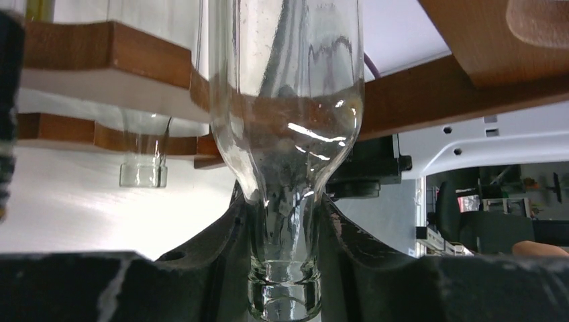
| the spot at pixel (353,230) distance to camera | 10 centimetres |
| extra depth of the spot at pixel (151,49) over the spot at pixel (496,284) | 6 centimetres |
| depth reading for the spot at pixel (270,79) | 10 centimetres |
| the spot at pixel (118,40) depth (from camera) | 9 centimetres |
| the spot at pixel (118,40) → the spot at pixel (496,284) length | 11 centimetres |
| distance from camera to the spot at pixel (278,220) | 11 centimetres |
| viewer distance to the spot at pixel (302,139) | 10 centimetres |
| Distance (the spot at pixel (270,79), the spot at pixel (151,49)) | 4 centimetres |
